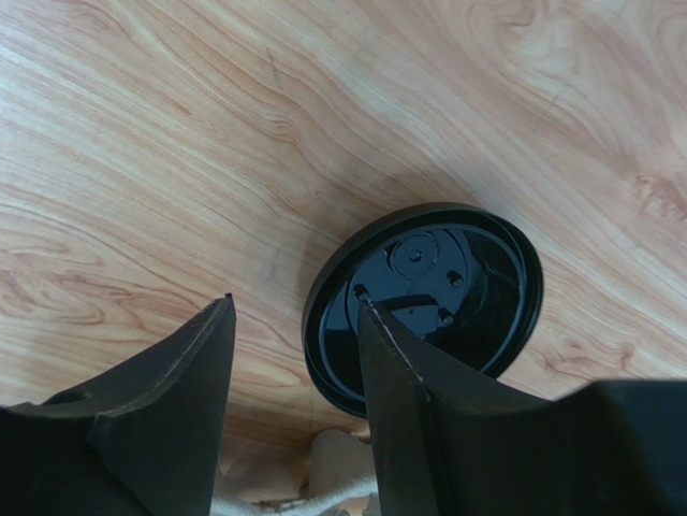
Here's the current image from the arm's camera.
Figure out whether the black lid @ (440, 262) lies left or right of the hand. Right.
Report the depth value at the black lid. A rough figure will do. Around 7 inches.
